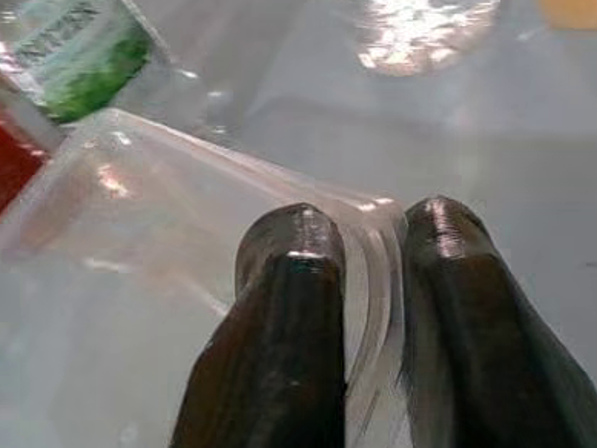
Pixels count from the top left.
Question: From the viewpoint of this shot, is the spot at (510,8) under 100 mm away?
Answer: No

Question: the spot at (146,100) further than 100 mm from cam
Answer: Yes

Question: Distance of the spot at (341,144) from the lens (millimetres)? Number only.
Answer: 234

